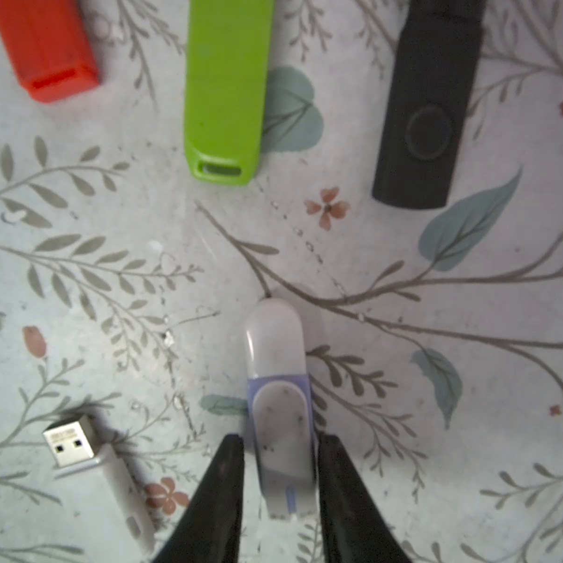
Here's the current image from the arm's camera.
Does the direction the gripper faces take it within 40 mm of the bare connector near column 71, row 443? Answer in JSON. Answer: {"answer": false}
